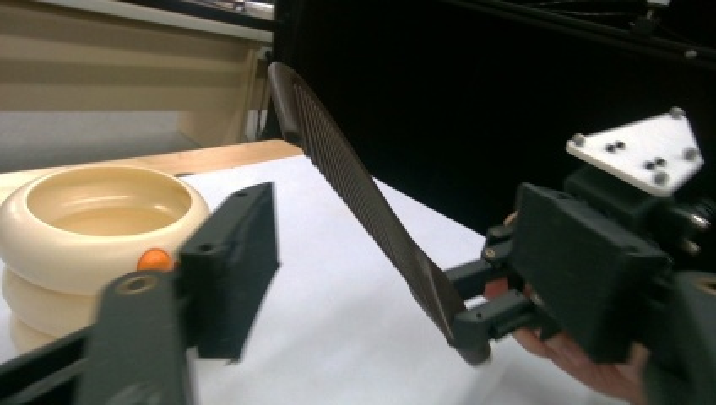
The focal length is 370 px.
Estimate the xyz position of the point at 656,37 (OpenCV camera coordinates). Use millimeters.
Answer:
(701, -388, 855)

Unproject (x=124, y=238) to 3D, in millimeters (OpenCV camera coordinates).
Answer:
(-116, 18, 180)

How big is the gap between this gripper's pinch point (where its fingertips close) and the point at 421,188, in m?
1.214

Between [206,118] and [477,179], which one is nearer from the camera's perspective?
[477,179]

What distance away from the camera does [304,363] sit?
0.873 ft

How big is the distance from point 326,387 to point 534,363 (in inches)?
7.80

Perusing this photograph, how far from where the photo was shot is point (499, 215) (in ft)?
3.843

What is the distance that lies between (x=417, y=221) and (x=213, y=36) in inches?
58.77

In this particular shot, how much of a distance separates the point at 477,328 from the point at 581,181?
10.2 centimetres

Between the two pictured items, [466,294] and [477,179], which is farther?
[477,179]

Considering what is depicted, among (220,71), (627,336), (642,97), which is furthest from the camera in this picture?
(220,71)

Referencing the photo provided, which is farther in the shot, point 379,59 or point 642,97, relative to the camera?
point 379,59

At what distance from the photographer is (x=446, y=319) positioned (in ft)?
0.574

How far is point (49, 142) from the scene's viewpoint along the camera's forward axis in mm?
1711

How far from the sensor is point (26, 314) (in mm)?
189

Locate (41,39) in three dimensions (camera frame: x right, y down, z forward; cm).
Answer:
(-101.6, -52.4, 116.9)

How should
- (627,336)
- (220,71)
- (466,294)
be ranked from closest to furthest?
(627,336) < (466,294) < (220,71)

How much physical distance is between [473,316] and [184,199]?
0.187 m

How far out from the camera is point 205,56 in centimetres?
160.1

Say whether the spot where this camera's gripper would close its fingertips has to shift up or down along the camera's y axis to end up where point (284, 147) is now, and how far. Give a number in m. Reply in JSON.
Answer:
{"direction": "up", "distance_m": 0.101}

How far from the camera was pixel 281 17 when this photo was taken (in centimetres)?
139.9

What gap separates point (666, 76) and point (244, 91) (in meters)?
1.644

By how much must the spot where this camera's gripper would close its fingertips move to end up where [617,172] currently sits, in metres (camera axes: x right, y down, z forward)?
(0.121, -0.017, 0.072)

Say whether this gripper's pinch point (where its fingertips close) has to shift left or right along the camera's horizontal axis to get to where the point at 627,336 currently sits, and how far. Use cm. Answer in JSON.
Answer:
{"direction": "right", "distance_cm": 4.5}

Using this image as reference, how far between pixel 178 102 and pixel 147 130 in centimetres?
62.4

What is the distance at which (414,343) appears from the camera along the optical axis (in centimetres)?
31.4

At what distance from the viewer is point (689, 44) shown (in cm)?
82.5
